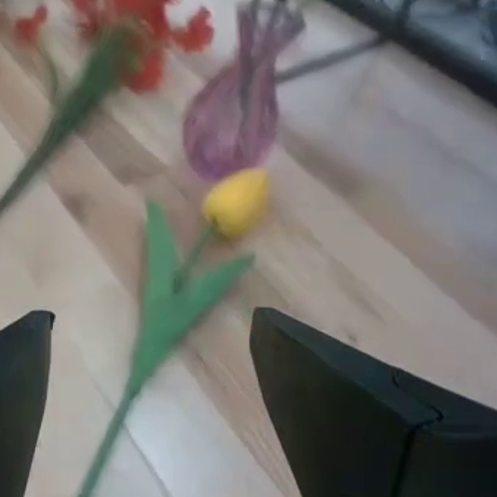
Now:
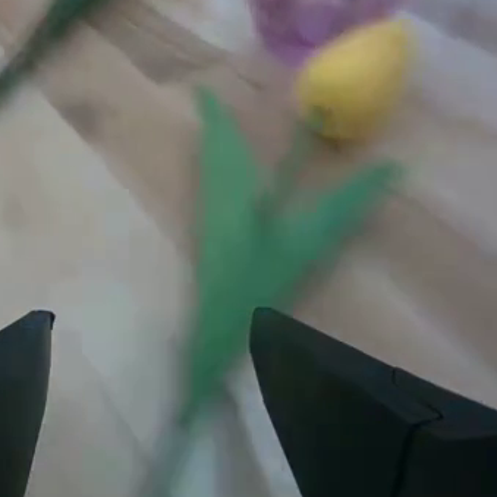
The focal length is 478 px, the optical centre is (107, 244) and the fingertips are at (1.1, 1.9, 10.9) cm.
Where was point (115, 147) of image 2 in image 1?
[96, 228]
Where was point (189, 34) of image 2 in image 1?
[143, 149]
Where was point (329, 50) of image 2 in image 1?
[220, 184]
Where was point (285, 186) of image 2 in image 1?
[193, 264]
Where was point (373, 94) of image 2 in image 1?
[242, 214]
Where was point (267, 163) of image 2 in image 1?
[184, 246]
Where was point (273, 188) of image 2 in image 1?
[187, 264]
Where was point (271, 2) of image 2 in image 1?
[190, 149]
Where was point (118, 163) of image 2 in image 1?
[97, 240]
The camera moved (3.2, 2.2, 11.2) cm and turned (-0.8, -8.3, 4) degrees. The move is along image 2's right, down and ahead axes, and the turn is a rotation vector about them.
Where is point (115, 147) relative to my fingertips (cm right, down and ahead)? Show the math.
In image 1: (96, 228)
Lens distortion: small
Corrected for the turn = (96, 228) rotated by (0.8, 8.3, -4) degrees = (164, 220)
Shift in y = 220 - 147 = 73 px
Pixels from centre = 220 - 244 = -24 px
Depth = (focal length * move down - pixels from centre * move ahead) / shift = (478 * 2.2 - (-24) * 11.2) / 73 = (1051.6 - (-268.8)) / 73 = 1320.4 / 73 = 18.1 cm
Right of the camera = (x - centre x) * depth / focal length = (115 - 107) * 18.1 / 478 = 0.3 cm
Down from the camera = (y - centre y) * depth / focal length = (147 - 244) * 18.1 / 478 = -3.7 cm
From the fingertips = (right, down, depth) - fingertips = (0.3, -3.7, 18.1) - (1.1, 1.9, 10.9) = (-0.8, -5.6, 7.2) cm
Between the fingers? no
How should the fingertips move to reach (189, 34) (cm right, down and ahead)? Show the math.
In image 1: (143, 149)
Lens distortion: small
Corrected for the turn = (143, 149) rotated by (0.8, 8.3, -4) degrees = (207, 135)
Shift in y = 135 - 34 = 101 px
Pixels from centre = 135 - 244 = -109 px
Depth = (focal length * move down - pixels from centre * move ahead) / shift = (478 * 2.2 - (-109) * 11.2) / 101 = (1051.6 - (-1220.8)) / 101 = 2272.4 / 101 = 22.5 cm
Right of the camera = (x - centre x) * depth / focal length = (189 - 107) * 22.5 / 478 = 3.9 cm
Down from the camera = (y - centre y) * depth / focal length = (34 - 244) * 22.5 / 478 = -9.9 cm
From the fingertips = (right, down, depth) - fingertips = (3.9, -9.9, 22.5) - (1.1, 1.9, 10.9) = (2.8, -11.8, 11.6) cm
Between the fingers? no
